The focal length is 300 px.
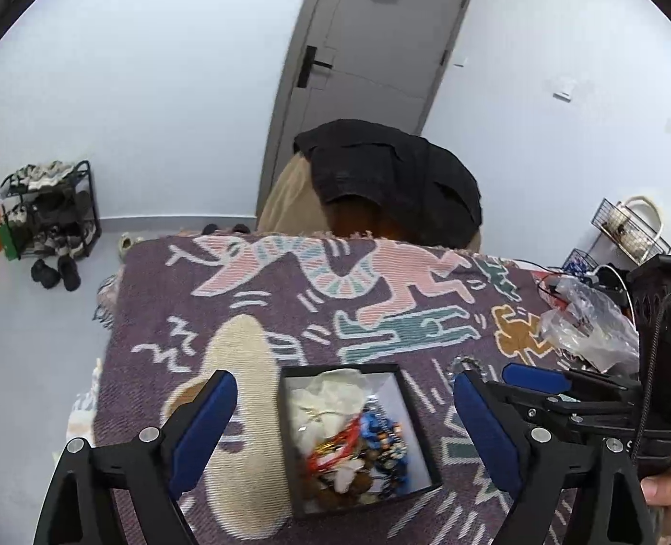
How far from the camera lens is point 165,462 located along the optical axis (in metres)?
0.059

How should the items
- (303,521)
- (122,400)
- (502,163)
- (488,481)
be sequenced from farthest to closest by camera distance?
1. (502,163)
2. (488,481)
3. (122,400)
4. (303,521)

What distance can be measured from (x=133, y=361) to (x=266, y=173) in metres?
1.487

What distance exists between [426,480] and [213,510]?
16.4 centimetres

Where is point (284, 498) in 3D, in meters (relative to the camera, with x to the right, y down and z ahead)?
(-0.041, 0.174, 0.178)

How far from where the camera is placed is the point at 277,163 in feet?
5.054

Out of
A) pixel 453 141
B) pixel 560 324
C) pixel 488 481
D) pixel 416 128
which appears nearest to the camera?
pixel 488 481

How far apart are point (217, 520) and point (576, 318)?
2.029 ft

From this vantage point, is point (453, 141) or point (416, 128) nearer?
point (453, 141)

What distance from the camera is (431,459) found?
0.180 m

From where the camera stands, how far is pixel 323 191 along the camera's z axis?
0.556 meters

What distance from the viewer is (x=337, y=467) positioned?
0.606ft

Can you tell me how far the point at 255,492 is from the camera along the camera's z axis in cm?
17.6

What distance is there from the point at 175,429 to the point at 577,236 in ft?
3.809

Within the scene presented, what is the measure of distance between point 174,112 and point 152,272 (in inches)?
51.50

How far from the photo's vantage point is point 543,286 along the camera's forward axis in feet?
1.902

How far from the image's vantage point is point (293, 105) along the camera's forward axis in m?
1.339

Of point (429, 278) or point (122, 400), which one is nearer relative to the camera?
point (122, 400)

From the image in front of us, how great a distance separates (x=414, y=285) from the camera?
0.442 meters

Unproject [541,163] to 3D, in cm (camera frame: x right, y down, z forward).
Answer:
(80.6, -44.6, 90.5)

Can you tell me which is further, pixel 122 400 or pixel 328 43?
pixel 328 43

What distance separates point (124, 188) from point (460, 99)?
6.222 ft

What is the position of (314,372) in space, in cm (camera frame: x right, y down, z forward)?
(-1.7, 7.9, 22.6)
